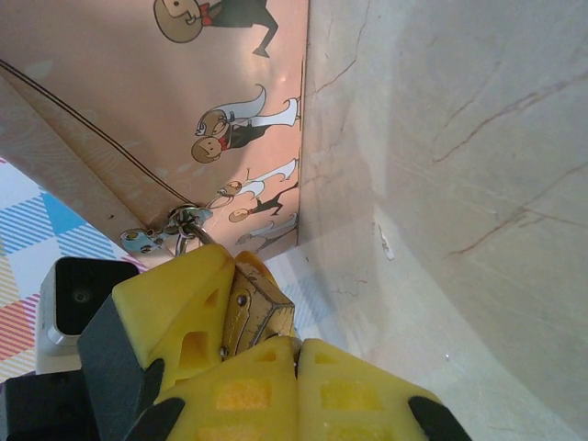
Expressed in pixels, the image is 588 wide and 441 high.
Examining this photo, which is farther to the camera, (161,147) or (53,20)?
(161,147)

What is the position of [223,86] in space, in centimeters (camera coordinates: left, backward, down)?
(1.9, -10.4, -3.9)

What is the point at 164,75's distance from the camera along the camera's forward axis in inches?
3.62

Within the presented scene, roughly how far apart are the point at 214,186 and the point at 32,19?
0.079 meters

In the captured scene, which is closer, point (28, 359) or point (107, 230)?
point (107, 230)

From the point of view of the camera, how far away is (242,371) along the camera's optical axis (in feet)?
0.241

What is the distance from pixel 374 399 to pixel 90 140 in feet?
0.304

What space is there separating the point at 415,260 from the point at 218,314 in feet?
0.194

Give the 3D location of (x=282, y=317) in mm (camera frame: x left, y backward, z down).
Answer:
(2, -101, 27)

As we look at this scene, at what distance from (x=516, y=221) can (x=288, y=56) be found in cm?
7.7

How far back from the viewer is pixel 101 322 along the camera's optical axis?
0.385 ft

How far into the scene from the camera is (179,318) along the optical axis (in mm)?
101

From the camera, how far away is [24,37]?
0.072 meters

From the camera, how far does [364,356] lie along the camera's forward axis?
0.205 m

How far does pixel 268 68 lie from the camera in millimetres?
106

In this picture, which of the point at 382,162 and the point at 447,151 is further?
the point at 382,162

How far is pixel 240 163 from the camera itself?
0.454 feet

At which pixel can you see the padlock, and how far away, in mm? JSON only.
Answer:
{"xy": [259, 315], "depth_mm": 100}
